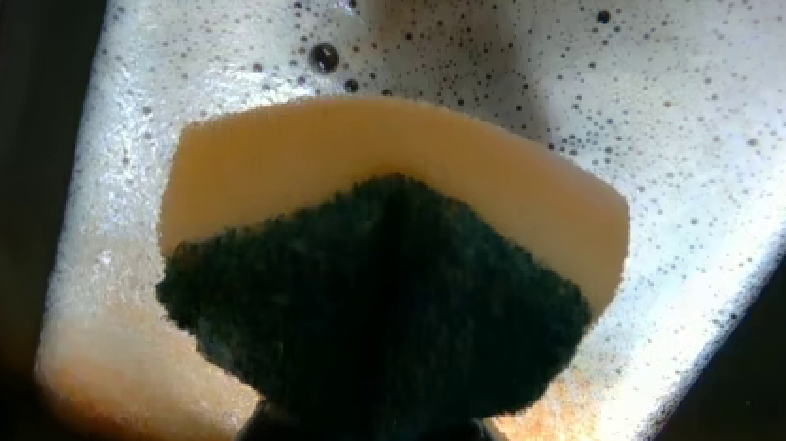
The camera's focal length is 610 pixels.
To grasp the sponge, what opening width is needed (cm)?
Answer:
4.4 centimeters
